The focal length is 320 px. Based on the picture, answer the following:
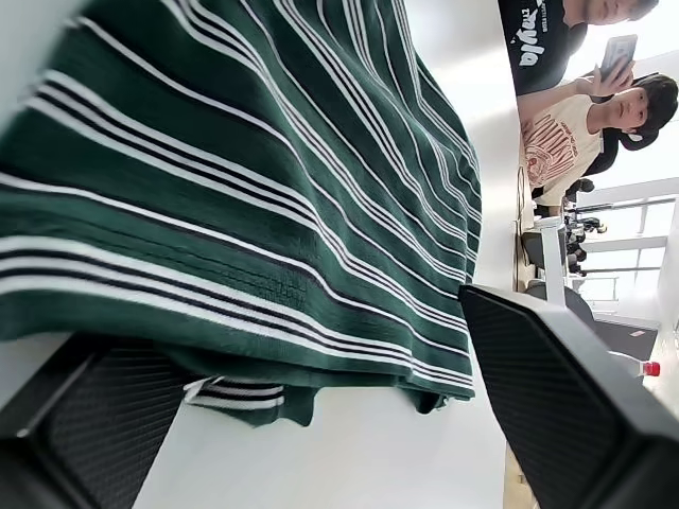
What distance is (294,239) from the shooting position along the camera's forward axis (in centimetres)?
10.0

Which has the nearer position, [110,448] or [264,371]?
[110,448]

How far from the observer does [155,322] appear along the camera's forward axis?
67mm

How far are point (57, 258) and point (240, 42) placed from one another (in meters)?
0.073

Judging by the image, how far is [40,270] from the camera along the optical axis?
6.8cm

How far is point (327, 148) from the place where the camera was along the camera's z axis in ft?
0.446

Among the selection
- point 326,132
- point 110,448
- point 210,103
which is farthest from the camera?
point 326,132

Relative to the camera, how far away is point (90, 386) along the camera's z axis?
0.061 metres

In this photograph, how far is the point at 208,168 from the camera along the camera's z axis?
0.263 feet

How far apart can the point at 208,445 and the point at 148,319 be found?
0.134 ft

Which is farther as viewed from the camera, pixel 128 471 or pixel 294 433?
pixel 294 433

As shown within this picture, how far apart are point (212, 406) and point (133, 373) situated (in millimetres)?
20

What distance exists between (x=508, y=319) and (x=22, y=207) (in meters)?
0.109

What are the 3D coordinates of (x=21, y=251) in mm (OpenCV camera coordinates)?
(-62, -4, 63)

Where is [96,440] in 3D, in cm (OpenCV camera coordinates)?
(-4.6, 3.2, 6.1)

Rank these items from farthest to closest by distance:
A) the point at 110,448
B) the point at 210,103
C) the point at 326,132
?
1. the point at 326,132
2. the point at 210,103
3. the point at 110,448

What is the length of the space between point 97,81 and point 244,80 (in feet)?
0.118

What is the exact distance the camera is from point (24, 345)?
6.9cm

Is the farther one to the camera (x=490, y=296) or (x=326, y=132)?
(x=326, y=132)

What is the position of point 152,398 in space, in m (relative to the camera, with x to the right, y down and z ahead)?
(-0.042, 0.029, 0.074)

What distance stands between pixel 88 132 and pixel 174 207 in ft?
0.092

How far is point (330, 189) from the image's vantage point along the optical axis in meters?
0.127

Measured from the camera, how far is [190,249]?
77mm
